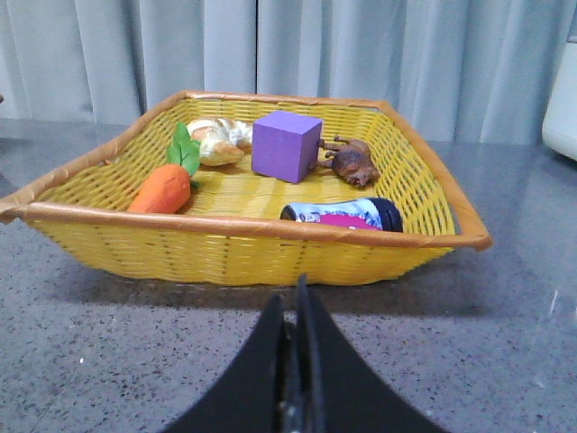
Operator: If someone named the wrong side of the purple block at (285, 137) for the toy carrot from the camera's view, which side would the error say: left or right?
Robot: Right
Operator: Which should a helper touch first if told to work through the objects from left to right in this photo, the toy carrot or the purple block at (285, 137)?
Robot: The toy carrot
